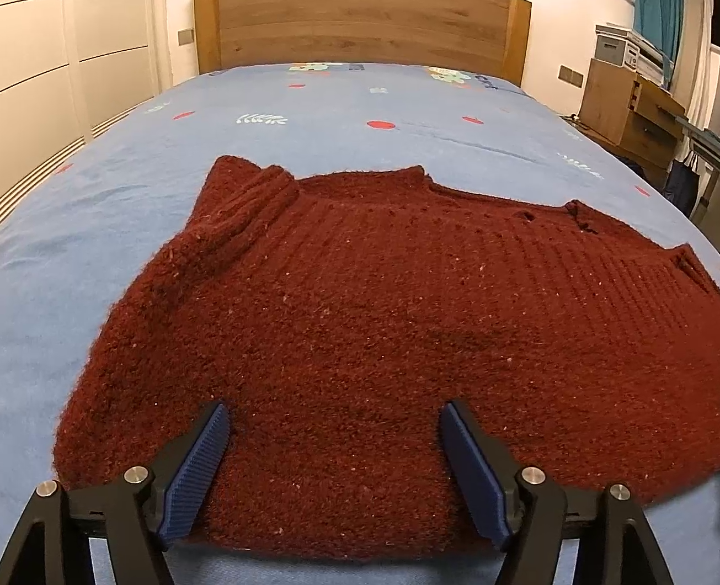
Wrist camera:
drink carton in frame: no
pixel (370, 156) z distance from camera: 42.6 centimetres
far object pixel (141, 491) vs pixel (479, 42): pixel (479, 42)
shallower of pixel (207, 74) and the blue bedsheet located at (275, 126): the blue bedsheet located at (275, 126)
wooden headboard pixel: (358, 21)
